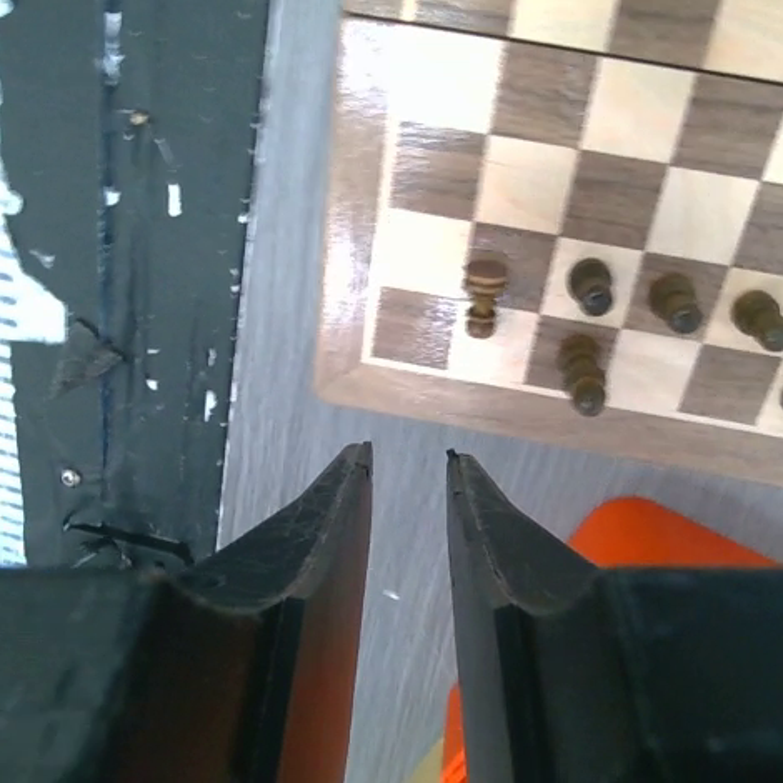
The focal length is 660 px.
Question: Which border of the image, left or right, is nearer to the dark pawn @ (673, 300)?
Answer: Right.

Question: Does the dark pawn appear somewhere other than left of the photo's centre?
Answer: Yes.

Question: To group a napkin with the board @ (543, 159), which side of the photo, left or right, should it be placed on?
Answer: Right.

